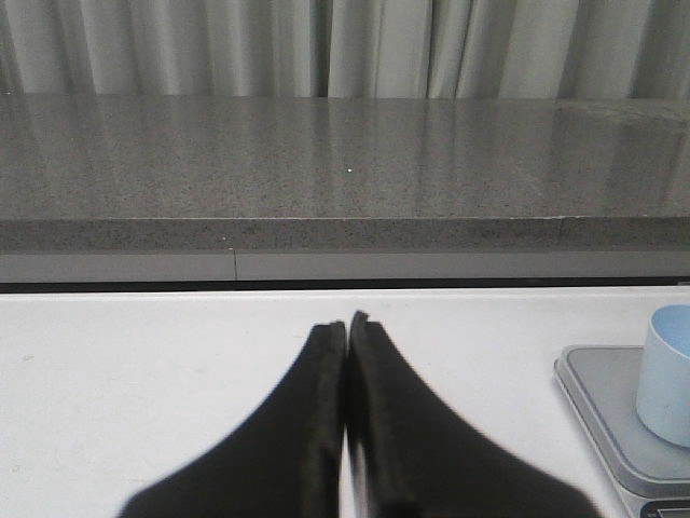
The distance from the camera to pixel [534, 235] is 60.4 centimeters.
In camera coordinates, pixel [561, 337] has a depth of 55.7 centimeters.
Of pixel [165, 288] and pixel [80, 386], the more distant from the viewpoint is pixel [165, 288].
From the lens, pixel [567, 466] is about 41.1 centimeters away.
The range from the camera to pixel [544, 52] is 115.2 centimeters.
From the viewpoint of this photo, pixel [130, 193] is 64.0 centimeters away.
